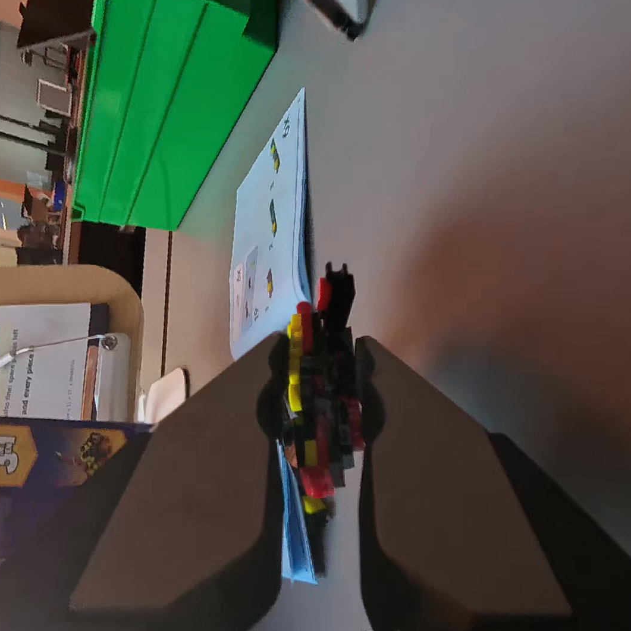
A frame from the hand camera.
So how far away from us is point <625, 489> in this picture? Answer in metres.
I'd say 0.098 m.
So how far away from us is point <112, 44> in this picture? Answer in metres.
I'd say 0.322 m.
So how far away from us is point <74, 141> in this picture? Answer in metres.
I'd say 2.234 m.
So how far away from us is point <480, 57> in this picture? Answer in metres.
I'd say 0.167 m.
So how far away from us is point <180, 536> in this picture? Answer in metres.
I'd say 0.070 m.
